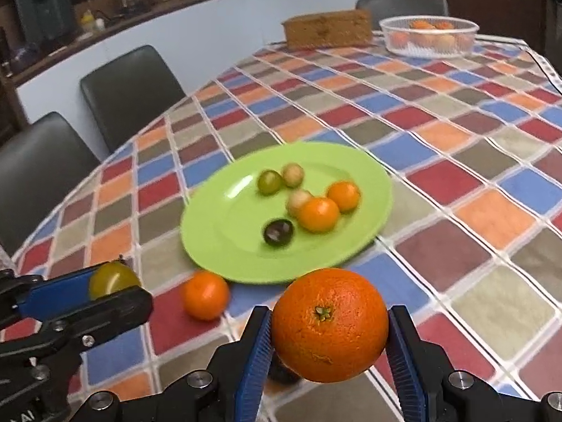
The orange located at (328, 319) less wide than 0.05 meters?
A: No
B: Yes
B

If I'm looking through this camera, how far away is the dark fruit located at (279, 231)?
A: 0.17 meters
B: 0.31 meters
C: 0.57 meters
D: 0.09 meters
B

Which would the camera see as farther away: the orange located at (328, 319) or the plate located at (226, 216)?
A: the orange
B: the plate
B

Q: distance between the dark fruit located at (279, 231) and the orange located at (328, 319)?
A: 0.21 meters
B: 0.30 meters
C: 0.14 meters
A

